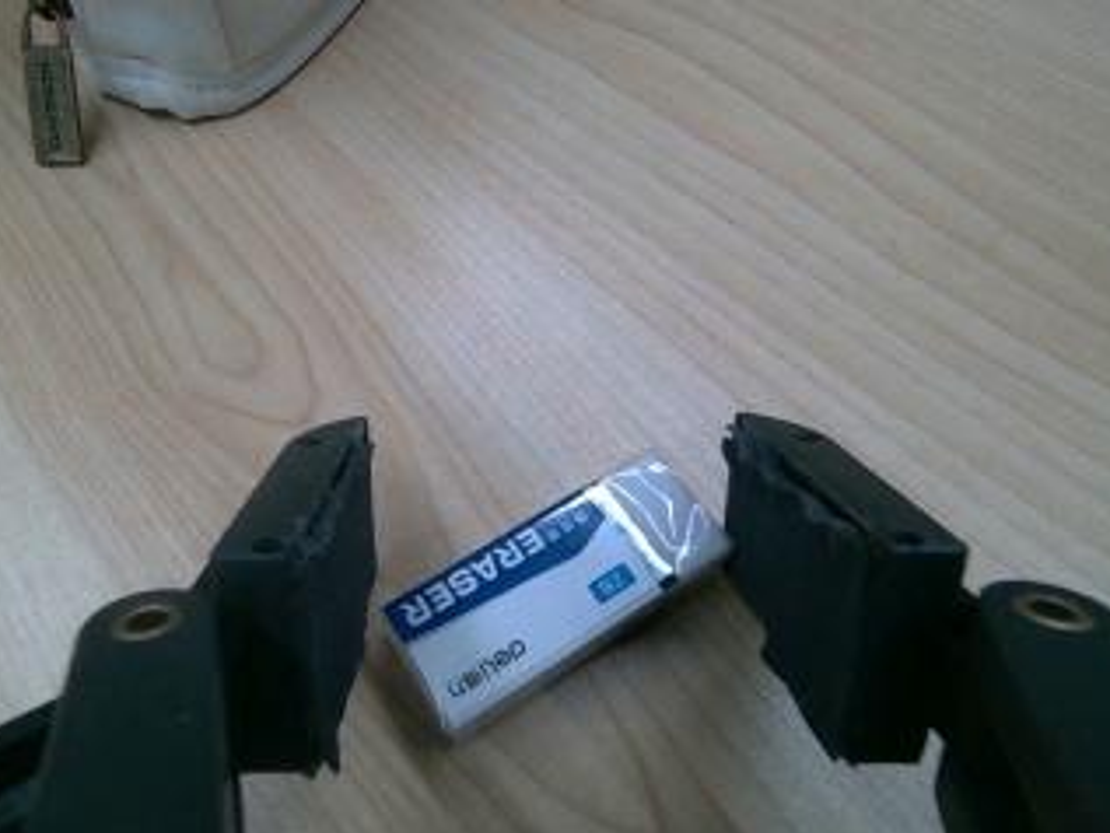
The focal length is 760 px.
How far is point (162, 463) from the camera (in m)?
0.116
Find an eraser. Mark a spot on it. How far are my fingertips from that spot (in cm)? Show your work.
Where the fingertips would meet: at (549, 463), depth ≈ 11.2 cm
Eraser: at (555, 586), depth ≈ 9.4 cm
Ahead = object depth − fingertip depth = 9.4 − 11.2 = -1.8 cm
Right of the fingertips ≈ -0.1 cm
Down from the fingertips ≈ 1.4 cm
Total distance = √(ahead² + right² + down²) = √((-1.8)² + (-0.1)² + 1.4²) = 2.3 cm
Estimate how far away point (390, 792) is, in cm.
9.3
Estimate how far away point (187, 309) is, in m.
0.132
